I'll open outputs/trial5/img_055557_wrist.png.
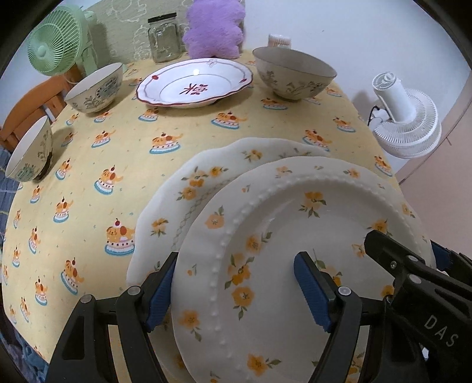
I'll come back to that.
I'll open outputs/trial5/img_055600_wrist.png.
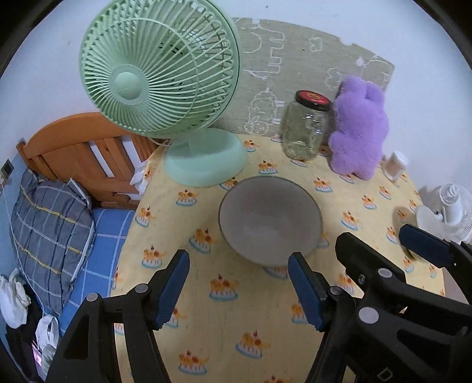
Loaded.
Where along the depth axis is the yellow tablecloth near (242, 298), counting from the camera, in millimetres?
217

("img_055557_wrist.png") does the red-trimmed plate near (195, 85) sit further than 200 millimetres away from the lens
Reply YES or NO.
YES

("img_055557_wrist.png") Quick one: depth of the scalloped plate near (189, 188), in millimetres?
136

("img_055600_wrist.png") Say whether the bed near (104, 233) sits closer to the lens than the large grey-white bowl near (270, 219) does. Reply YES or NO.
NO

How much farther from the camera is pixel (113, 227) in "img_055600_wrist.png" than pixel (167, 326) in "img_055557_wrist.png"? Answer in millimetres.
467

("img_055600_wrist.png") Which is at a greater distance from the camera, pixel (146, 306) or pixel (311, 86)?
pixel (311, 86)

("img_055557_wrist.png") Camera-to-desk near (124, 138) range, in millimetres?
196

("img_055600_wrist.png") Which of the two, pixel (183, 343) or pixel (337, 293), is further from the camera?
pixel (183, 343)

